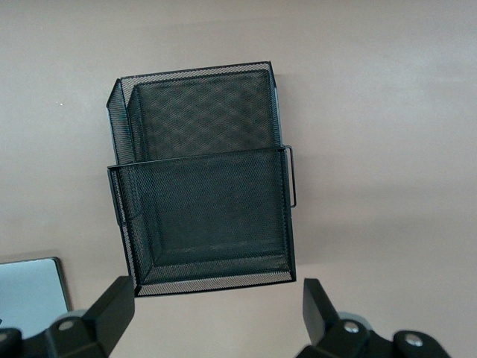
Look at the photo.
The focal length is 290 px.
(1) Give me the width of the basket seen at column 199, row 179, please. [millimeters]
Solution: ~253 millimeters
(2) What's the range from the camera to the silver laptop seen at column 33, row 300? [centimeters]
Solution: ~58.9 centimeters
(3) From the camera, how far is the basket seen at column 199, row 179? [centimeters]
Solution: ~54.8 centimeters
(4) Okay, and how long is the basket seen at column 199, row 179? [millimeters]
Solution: ~375 millimeters
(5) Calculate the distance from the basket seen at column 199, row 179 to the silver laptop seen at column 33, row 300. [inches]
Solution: ~16.9 inches
